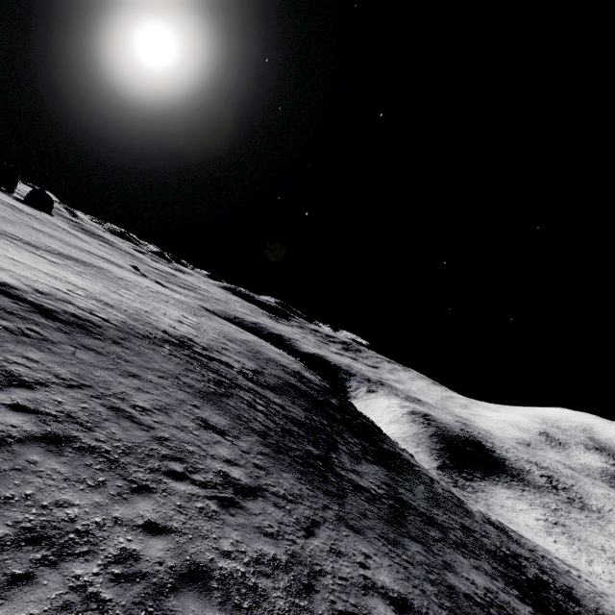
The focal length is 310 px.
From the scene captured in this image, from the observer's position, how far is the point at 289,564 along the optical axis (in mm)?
7613

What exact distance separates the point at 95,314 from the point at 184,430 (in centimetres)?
933

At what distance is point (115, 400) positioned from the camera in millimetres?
9523

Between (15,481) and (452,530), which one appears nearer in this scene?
(15,481)

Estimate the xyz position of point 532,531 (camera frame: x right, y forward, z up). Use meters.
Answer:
(39.07, 53.31, -38.90)

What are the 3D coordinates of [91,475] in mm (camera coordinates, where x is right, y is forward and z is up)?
(-4527, 6453, -3519)

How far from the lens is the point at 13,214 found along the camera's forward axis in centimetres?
4203

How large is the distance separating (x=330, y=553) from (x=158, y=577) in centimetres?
561

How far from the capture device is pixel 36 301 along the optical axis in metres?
13.3

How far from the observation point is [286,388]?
23.9 metres

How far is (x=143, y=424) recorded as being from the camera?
9195mm

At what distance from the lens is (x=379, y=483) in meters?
18.0

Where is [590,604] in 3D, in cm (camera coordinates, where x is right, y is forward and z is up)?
(2038, 2214, -2141)

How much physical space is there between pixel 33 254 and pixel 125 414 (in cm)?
2113

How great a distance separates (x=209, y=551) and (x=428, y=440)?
3343 inches

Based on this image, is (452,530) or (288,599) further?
(452,530)

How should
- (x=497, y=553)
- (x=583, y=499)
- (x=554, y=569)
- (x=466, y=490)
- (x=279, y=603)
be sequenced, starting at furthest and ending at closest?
(x=583, y=499) → (x=466, y=490) → (x=554, y=569) → (x=497, y=553) → (x=279, y=603)

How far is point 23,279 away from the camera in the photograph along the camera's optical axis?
15188 millimetres

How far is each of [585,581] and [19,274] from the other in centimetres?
4826

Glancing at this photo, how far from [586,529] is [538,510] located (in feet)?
28.5

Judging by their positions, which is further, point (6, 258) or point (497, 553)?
point (497, 553)

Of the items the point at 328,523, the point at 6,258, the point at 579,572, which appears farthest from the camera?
the point at 579,572

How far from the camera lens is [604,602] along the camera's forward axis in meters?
24.5
